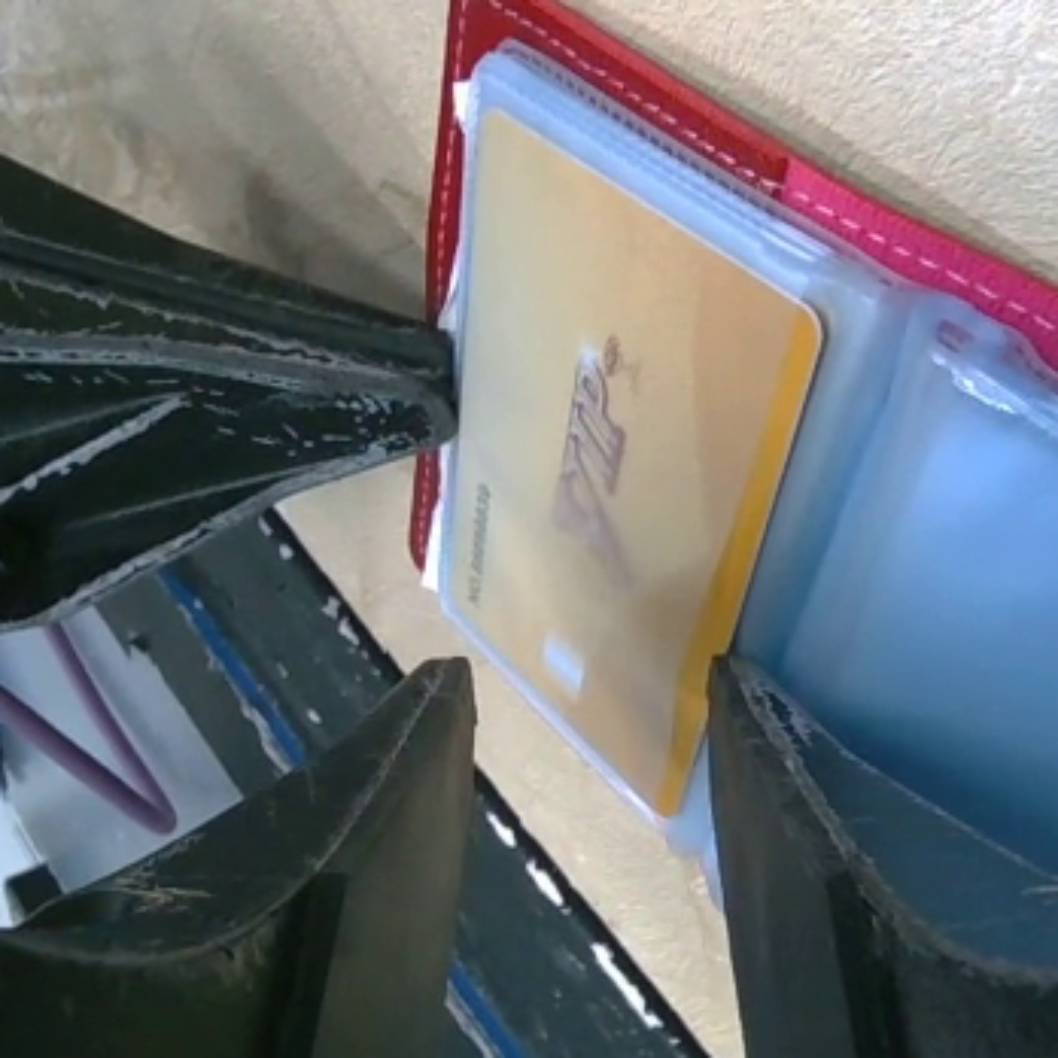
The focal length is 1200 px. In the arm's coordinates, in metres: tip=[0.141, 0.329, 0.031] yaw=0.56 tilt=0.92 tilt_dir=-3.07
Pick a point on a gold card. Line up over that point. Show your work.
Gold card: pixel (618, 445)
Spot straight below the gripper: (655, 649)
Offset right in the picture ≈ -0.006 m
Offset up in the picture ≈ 0.028 m
Picture right, in the arm's axes = (cos(yaw), sin(yaw)) = (cos(0.56), sin(0.56)) = (0.847, 0.531)
Picture up, in the arm's axes = (-sin(yaw), cos(yaw)) = (-0.531, 0.847)
Move = offset right × picture right + offset up × picture up = -0.006 × (0.847, 0.531) + 0.028 × (-0.531, 0.847) = (-0.020, 0.021) m
Goal = tip + move = (0.141, 0.329) + (-0.020, 0.021) = (0.121, 0.350) m
Distance to move = √((-0.020)² + 0.021²) = 0.029 m
Already lined up (within 0.02 m)? 0.029 ≥ 0.02, so no
